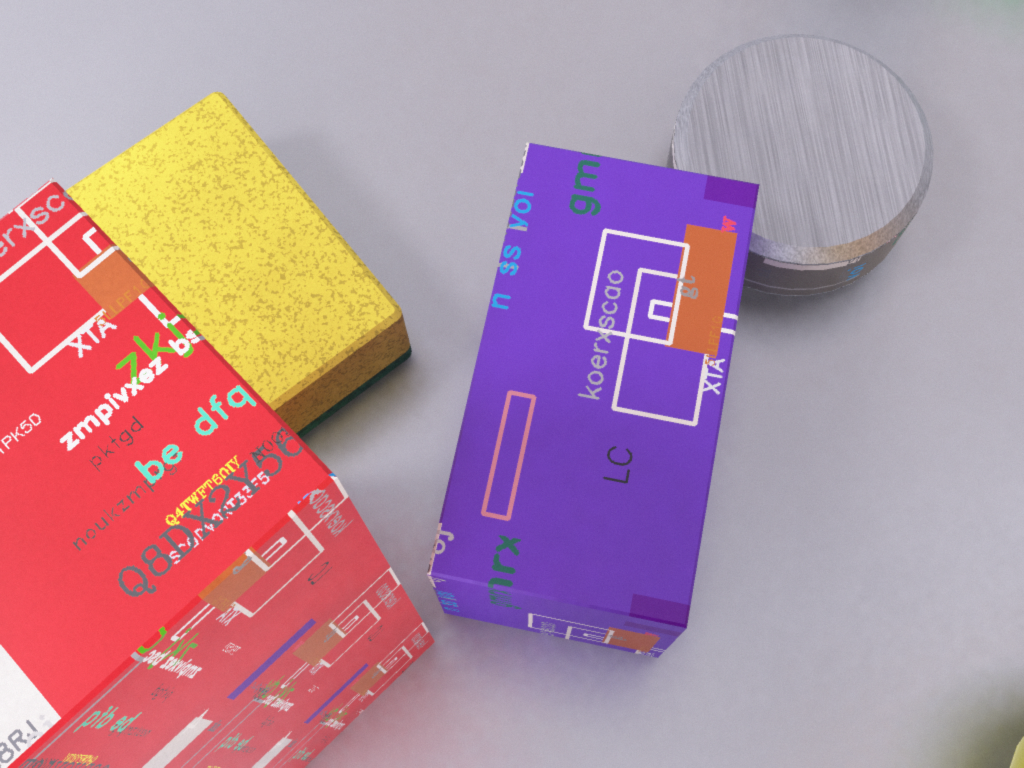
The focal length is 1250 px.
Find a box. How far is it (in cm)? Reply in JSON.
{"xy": [596, 402], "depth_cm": 33.9}
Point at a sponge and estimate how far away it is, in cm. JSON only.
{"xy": [249, 261], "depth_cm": 39.2}
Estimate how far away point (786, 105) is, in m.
0.41
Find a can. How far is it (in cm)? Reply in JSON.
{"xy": [809, 156], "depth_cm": 40.6}
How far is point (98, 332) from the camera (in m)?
0.20
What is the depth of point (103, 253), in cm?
20.0
